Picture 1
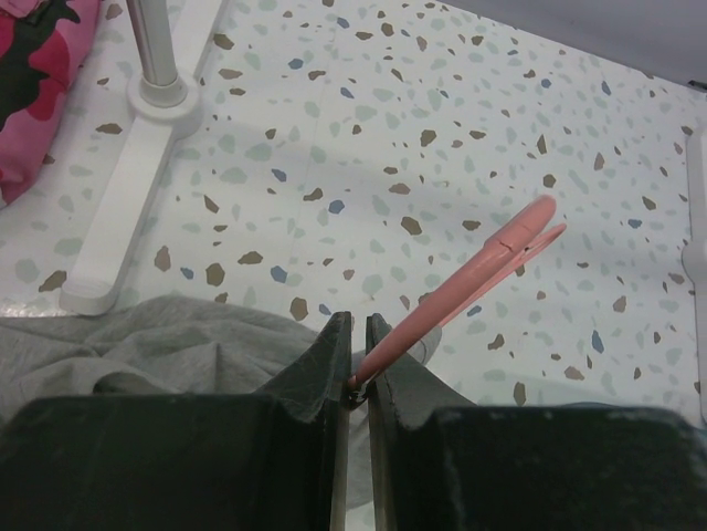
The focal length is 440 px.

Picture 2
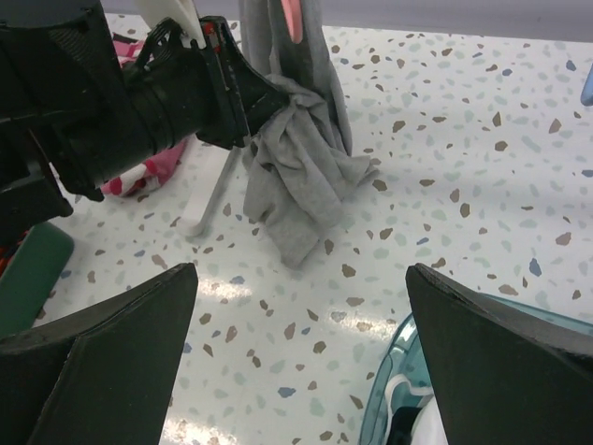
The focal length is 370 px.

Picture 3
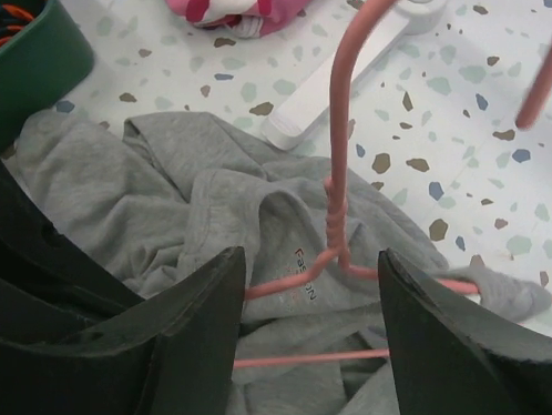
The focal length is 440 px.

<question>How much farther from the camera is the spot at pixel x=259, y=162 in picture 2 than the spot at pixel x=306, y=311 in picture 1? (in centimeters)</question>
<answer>7.6 cm.</answer>
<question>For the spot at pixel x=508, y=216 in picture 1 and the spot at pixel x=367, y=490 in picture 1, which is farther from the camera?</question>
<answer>The spot at pixel x=508, y=216 in picture 1.</answer>
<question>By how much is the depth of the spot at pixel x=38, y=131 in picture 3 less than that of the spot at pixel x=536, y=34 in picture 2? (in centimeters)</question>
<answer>21.8 cm.</answer>
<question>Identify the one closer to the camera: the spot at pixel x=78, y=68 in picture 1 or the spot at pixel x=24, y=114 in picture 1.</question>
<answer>The spot at pixel x=24, y=114 in picture 1.</answer>
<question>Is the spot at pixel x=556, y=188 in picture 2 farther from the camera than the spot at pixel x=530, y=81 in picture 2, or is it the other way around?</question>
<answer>The spot at pixel x=530, y=81 in picture 2.</answer>
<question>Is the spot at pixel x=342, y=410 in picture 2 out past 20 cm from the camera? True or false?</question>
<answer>True.</answer>
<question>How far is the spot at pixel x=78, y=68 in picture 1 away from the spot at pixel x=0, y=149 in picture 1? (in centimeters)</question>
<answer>10.9 cm.</answer>
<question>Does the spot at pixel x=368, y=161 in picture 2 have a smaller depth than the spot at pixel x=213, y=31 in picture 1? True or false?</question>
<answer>False.</answer>
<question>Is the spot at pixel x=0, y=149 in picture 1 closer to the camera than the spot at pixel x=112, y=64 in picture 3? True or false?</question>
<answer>True.</answer>
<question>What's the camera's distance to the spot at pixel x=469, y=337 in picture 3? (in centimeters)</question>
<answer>6.9 cm.</answer>
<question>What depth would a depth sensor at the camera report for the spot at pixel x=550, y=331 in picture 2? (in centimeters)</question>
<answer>7.7 cm.</answer>
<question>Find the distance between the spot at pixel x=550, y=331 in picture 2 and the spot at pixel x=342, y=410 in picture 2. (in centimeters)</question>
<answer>36.3 cm.</answer>
